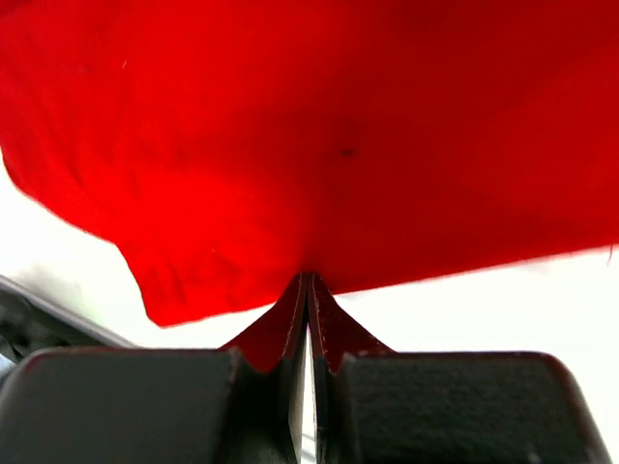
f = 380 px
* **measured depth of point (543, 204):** 11 centimeters.
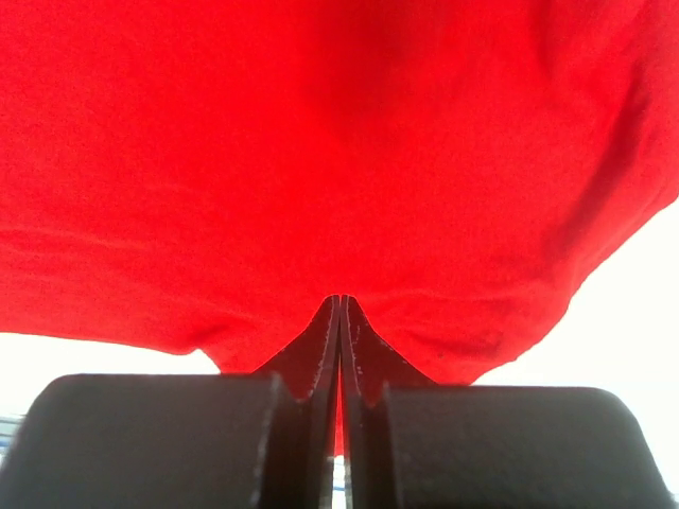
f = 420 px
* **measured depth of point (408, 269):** 22 centimeters.
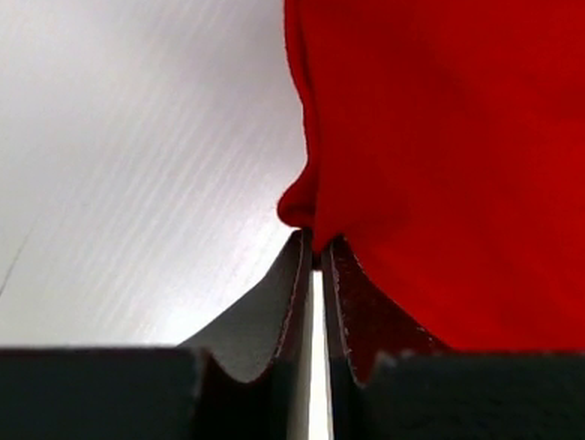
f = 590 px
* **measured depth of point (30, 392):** 3 centimeters.
